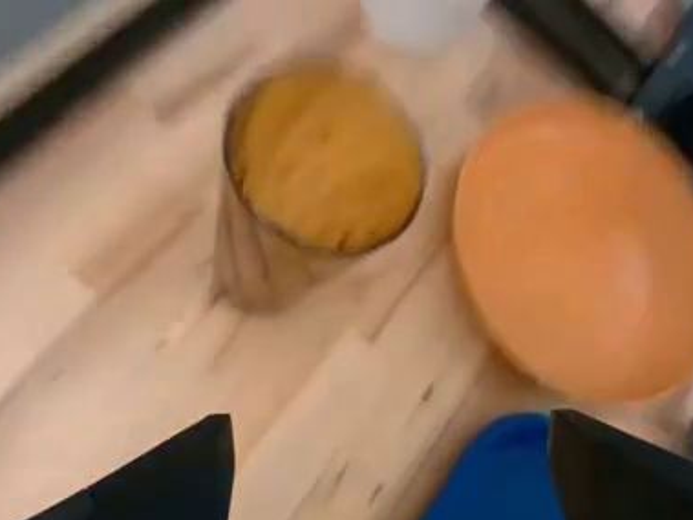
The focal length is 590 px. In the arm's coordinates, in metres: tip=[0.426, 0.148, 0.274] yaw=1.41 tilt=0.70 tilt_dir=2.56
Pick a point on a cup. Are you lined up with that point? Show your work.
Cup: pixel (320, 174)
Spot straight below the gripper: (206, 486)
Gap right in the image ≈ 0.033 m
Gap up in the image ≈ 0.149 m
Image right, in the arm's axes = (cos(yaw), sin(yaw)) = (cos(1.41), sin(1.41)) = (0.160, 0.987)
Image up, in the arm's axes = (-sin(yaw), cos(yaw)) = (-0.987, 0.160)
Move = gap right × image right + gap up × image up = 0.033 × (0.160, 0.987) + 0.149 × (-0.987, 0.160) = (-0.142, 0.056) m
New position = tip + move = (0.426, 0.148) + (-0.142, 0.056) = (0.284, 0.204) m
Distance to move = √((-0.142)² + 0.056²) = 0.153 m
Lined up (within 0.02 m)? 0.153 ≥ 0.02, so no
